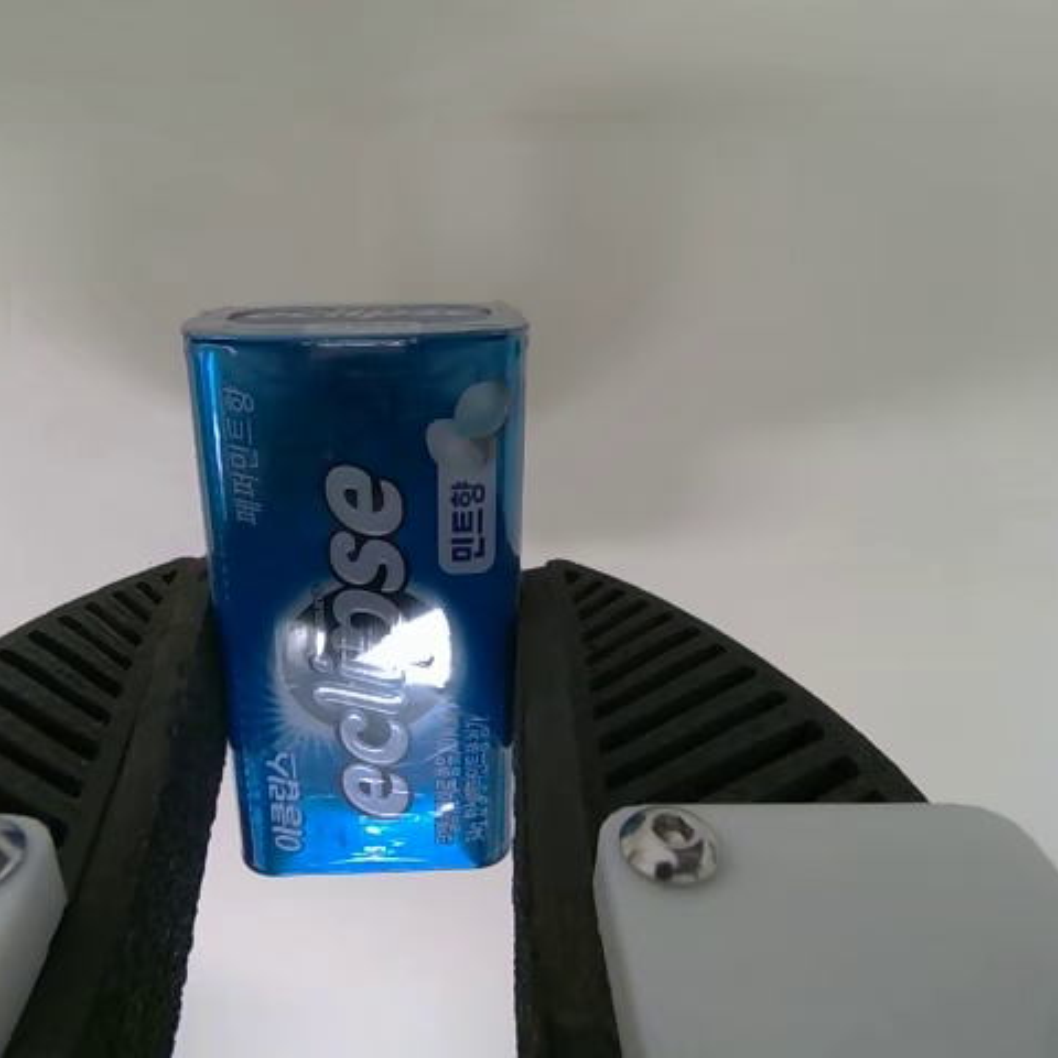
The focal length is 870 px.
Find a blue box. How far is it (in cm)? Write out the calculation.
Position in the image: (358, 428)
Edges: (213, 592), (517, 585)
Span in the image = √((517 − 213)² + (592 − 585)²) = 304 px
Physical span ≈ 3.6 cm
Distance from the camera = focal length × physical span / span in the image = 870 × 3.6 / 304 = 10.3 cm
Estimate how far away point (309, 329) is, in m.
0.093
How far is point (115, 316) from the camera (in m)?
0.170
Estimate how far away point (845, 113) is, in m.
0.162
